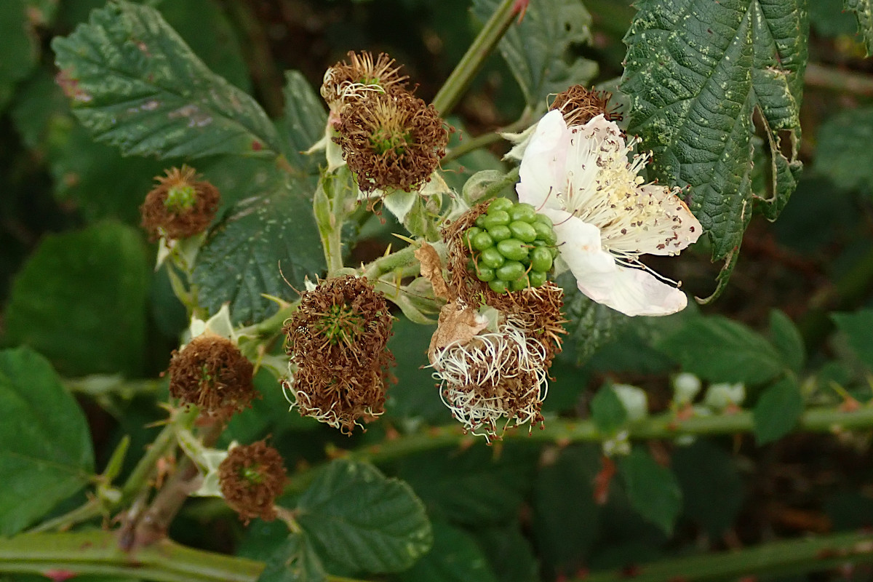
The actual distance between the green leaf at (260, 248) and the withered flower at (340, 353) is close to 3.8 cm.
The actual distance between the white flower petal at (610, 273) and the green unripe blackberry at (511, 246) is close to 1.3 cm.
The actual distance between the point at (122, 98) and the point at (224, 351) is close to 5.3 cm.
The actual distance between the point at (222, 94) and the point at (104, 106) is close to 1.9 cm.
